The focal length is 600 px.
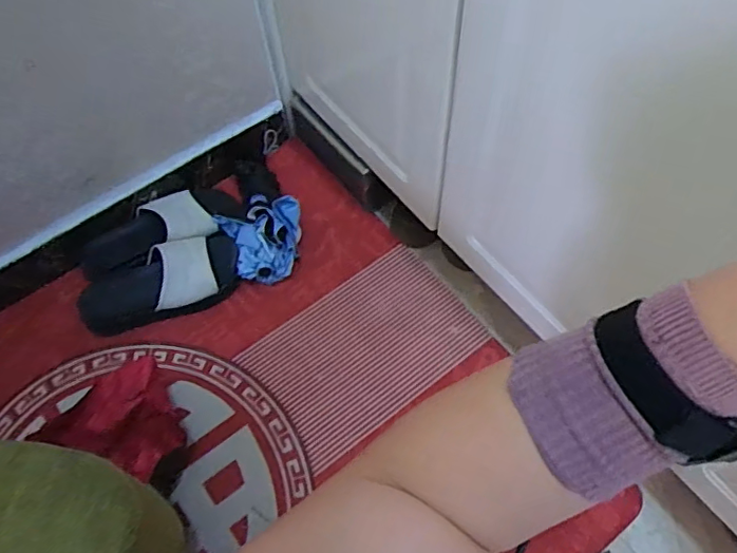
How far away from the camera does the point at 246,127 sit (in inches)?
39.02

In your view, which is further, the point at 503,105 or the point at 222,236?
the point at 222,236

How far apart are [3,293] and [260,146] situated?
44.8 centimetres

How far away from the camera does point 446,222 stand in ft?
2.535

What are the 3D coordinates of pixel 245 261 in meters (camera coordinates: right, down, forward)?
(-0.182, -0.023, 0.885)

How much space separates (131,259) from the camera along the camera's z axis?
891mm

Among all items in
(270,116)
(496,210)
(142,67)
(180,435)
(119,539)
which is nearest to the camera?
(119,539)

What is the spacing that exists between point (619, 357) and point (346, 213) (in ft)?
2.407

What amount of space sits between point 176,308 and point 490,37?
588 millimetres

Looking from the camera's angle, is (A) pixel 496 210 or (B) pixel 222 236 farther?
(B) pixel 222 236

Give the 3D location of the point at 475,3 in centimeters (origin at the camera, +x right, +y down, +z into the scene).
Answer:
(8.9, -22.8, 49.8)

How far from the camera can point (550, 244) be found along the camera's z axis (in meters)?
0.605

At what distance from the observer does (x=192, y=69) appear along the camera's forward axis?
99.8 cm

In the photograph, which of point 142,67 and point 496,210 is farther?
point 142,67

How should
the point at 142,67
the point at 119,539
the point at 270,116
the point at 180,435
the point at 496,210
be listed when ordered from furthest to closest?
the point at 270,116
the point at 142,67
the point at 180,435
the point at 496,210
the point at 119,539

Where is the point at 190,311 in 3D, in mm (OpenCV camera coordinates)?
(-265, 53, 889)

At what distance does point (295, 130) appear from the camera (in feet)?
3.355

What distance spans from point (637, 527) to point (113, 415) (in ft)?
2.235

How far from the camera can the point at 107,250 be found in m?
0.899

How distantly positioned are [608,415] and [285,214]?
684 mm

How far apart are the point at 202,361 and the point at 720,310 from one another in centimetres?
72.8

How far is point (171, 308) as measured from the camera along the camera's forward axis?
86.7 cm

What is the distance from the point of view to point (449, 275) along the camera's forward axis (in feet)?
3.013
